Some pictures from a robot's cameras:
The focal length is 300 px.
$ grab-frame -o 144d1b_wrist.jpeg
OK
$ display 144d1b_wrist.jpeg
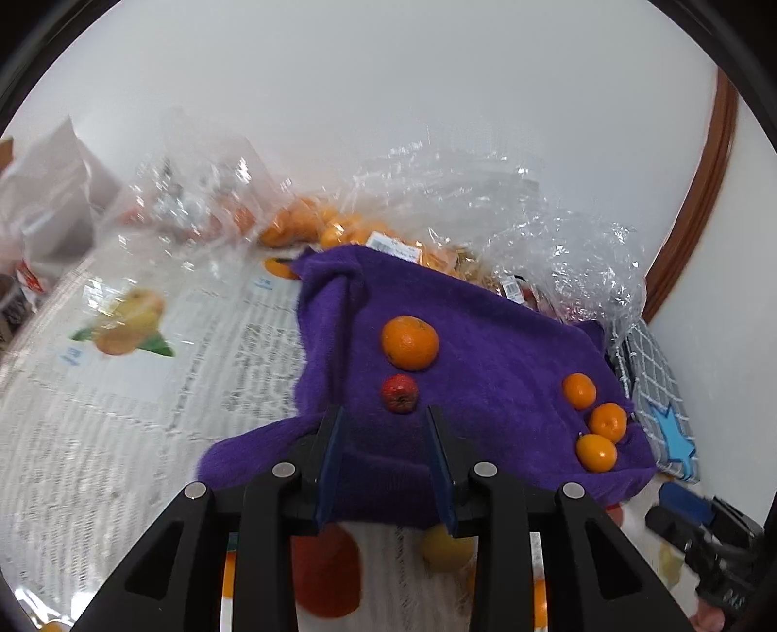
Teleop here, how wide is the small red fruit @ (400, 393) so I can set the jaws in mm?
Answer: 23 mm
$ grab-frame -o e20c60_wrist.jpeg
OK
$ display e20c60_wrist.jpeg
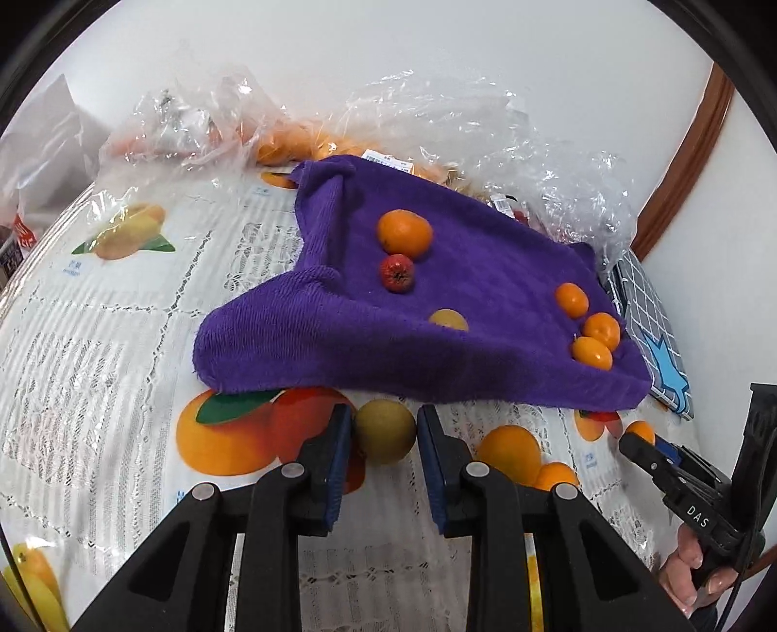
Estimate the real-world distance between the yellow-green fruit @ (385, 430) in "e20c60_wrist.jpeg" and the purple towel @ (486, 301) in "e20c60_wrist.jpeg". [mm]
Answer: 155 mm
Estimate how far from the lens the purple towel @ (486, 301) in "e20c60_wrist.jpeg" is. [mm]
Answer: 227 mm
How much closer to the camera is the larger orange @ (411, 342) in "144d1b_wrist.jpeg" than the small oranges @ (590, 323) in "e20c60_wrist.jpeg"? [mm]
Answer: 41 mm
